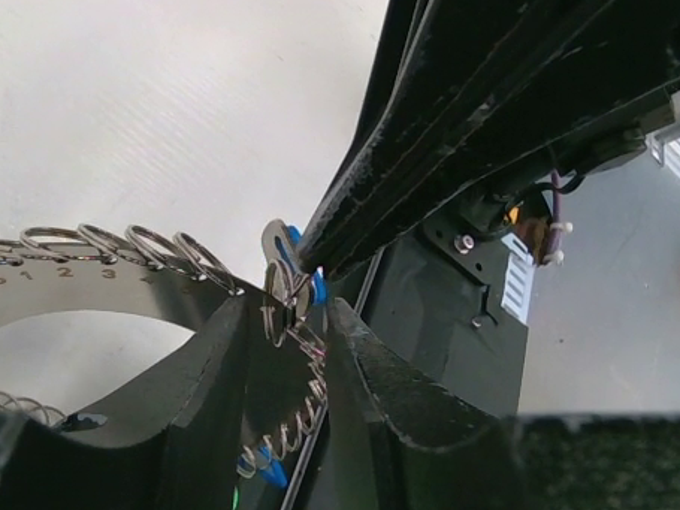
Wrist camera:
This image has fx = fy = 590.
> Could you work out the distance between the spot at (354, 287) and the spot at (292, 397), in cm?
17.6 centimeters.
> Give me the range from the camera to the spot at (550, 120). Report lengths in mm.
92 millimeters.
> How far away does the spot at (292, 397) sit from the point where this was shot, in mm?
189 millimeters.
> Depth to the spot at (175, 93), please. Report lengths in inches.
12.5 inches.
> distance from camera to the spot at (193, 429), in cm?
7.8 centimeters.
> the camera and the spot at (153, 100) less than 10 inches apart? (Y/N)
N.
